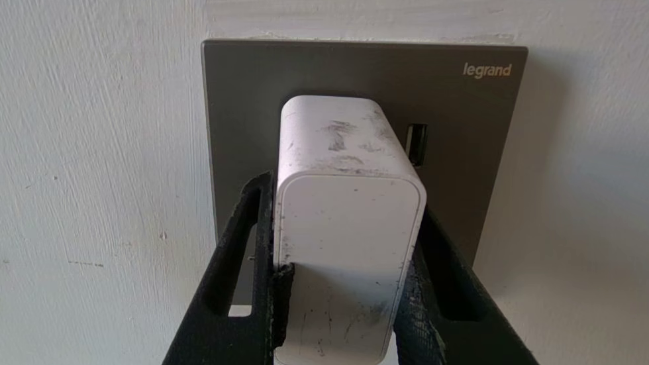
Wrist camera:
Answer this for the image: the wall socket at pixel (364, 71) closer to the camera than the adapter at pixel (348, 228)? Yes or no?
No
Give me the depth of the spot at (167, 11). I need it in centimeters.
Around 13 centimeters
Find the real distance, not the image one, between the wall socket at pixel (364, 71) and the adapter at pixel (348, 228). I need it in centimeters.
Around 5 centimeters
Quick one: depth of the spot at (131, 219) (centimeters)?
Around 15 centimeters
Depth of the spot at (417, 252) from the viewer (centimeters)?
Around 10 centimeters
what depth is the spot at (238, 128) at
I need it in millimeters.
Around 133 millimeters
